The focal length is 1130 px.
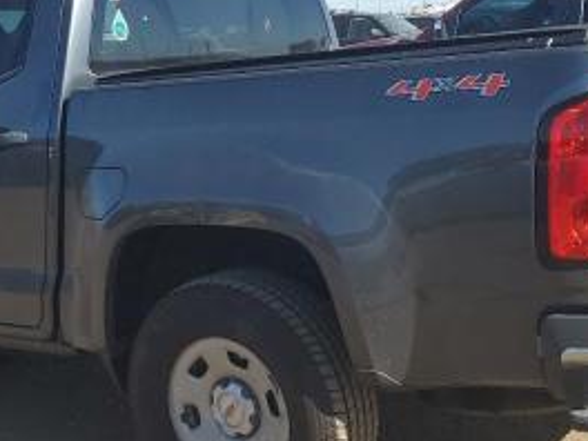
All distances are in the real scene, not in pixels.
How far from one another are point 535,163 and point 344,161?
1.80ft

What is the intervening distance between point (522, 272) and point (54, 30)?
193 cm

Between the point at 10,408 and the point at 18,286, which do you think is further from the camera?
the point at 10,408

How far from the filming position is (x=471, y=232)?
9.96ft

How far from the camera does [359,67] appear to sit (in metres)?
3.20

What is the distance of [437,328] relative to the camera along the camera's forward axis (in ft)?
10.3

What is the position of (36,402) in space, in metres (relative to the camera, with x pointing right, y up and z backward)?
(-1.18, -0.83, -5.09)

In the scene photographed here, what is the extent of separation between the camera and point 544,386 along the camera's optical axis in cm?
307

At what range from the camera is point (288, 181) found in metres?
3.30

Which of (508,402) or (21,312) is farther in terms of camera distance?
(21,312)

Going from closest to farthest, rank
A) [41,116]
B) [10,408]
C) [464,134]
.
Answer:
[464,134], [41,116], [10,408]

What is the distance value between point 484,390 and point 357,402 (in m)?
0.38

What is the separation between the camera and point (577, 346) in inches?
116

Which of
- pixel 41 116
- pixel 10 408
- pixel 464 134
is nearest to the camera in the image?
pixel 464 134

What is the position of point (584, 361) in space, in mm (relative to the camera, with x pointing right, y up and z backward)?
(745, -364, -2936)

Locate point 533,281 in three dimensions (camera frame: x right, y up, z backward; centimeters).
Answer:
(63, -16, -301)

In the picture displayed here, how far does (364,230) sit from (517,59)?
0.62 meters

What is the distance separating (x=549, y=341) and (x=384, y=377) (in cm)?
51

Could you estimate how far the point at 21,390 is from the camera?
5.26m

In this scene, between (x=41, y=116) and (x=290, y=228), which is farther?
(x=41, y=116)

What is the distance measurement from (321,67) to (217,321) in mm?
846

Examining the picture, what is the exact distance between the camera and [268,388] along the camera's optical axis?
3.49m

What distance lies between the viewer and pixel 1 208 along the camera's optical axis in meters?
4.05
